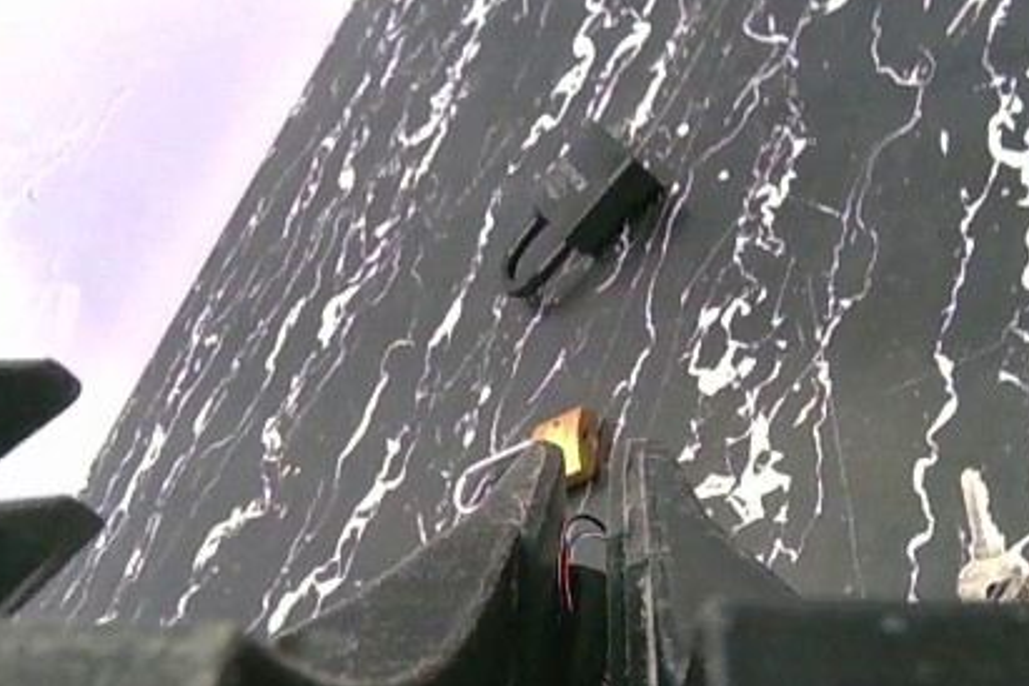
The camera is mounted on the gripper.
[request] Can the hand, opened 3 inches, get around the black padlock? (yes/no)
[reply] Yes.
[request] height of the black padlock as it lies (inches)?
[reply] Approximately 1.1 inches.
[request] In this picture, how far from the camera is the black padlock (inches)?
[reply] Approximately 17.2 inches.
